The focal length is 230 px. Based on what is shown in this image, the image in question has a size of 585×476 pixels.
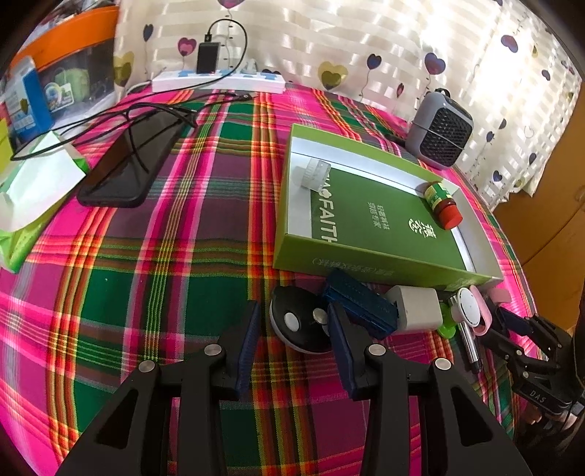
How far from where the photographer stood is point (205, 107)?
260mm

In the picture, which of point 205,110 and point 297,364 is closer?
point 297,364

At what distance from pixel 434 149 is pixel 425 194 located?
0.139 meters

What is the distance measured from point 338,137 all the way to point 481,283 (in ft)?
0.684

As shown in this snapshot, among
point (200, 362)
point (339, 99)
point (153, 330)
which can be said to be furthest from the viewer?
point (339, 99)

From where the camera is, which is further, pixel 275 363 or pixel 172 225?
pixel 172 225

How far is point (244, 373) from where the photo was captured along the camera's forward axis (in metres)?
0.071

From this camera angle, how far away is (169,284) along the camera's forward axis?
12.2 cm

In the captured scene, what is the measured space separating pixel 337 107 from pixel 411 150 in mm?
173

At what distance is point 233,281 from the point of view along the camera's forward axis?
5.26 inches

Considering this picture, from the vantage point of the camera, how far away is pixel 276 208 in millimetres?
175

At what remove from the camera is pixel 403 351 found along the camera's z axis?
5.20 inches

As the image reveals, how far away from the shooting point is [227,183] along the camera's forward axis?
0.589 feet

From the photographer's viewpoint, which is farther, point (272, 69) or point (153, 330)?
point (272, 69)

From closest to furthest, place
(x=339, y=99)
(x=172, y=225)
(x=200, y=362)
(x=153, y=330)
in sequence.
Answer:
(x=200, y=362) < (x=153, y=330) < (x=172, y=225) < (x=339, y=99)

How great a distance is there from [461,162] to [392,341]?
2.637ft

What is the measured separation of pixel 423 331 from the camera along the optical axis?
133mm

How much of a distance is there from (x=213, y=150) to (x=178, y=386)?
0.205 metres

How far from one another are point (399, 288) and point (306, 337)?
0.074m

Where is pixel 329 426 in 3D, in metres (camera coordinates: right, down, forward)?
(0.021, 0.099, 0.097)

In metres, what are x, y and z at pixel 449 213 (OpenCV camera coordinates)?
(0.180, -0.041, 0.209)

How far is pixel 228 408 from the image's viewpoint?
0.092 metres

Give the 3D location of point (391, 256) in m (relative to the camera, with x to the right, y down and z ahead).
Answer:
(0.060, 0.005, 0.127)
